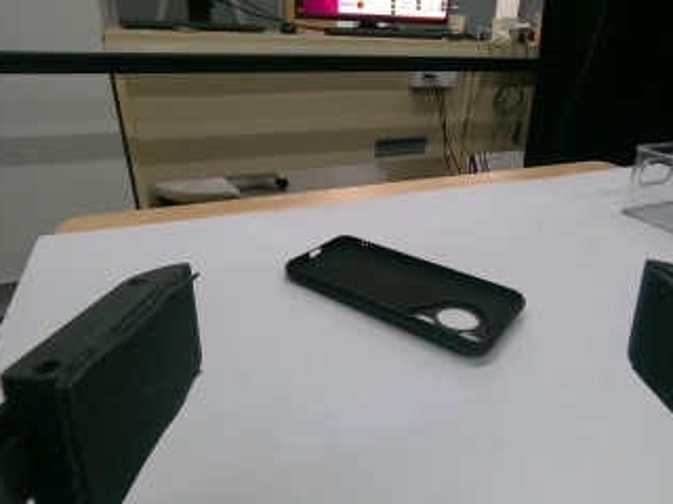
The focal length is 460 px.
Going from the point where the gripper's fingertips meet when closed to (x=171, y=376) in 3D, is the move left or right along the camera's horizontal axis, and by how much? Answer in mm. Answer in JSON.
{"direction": "left", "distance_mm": 46}

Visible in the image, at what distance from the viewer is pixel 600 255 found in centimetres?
39.1

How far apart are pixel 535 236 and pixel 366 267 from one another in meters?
0.180

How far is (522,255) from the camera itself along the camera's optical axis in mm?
390

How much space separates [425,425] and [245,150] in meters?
1.375

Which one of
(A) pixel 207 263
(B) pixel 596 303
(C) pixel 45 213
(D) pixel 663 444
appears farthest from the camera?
(C) pixel 45 213

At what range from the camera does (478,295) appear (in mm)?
325

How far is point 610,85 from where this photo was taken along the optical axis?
4.129ft

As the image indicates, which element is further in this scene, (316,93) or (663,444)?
(316,93)

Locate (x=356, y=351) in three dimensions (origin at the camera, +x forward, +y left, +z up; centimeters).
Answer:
(27.4, -1.2, -6.0)

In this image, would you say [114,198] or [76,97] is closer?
[76,97]

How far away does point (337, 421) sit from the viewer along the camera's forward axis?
228 millimetres

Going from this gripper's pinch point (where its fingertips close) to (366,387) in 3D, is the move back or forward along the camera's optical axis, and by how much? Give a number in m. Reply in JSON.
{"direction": "forward", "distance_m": 0.135}

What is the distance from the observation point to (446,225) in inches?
17.46

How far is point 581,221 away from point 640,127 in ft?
3.259

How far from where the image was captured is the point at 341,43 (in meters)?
1.420

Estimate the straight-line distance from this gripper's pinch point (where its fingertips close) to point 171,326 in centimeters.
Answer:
5.5

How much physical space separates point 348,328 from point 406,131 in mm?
1478

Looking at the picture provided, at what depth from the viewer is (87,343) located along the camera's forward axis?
0.065m

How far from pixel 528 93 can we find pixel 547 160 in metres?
0.385

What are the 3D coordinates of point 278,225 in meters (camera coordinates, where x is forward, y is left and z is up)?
(0.438, 0.054, 0.025)

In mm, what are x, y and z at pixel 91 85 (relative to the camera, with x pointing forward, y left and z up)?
(1243, 644, 441)

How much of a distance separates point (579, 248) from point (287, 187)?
6.194 ft

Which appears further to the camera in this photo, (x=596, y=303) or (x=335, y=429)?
(x=596, y=303)

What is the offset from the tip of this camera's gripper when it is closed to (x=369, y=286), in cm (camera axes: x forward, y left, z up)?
(22.4, -0.7, -1.8)

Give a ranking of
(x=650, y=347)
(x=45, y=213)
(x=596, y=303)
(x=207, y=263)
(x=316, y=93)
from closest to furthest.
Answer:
(x=650, y=347) → (x=596, y=303) → (x=207, y=263) → (x=45, y=213) → (x=316, y=93)

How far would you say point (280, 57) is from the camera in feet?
3.570
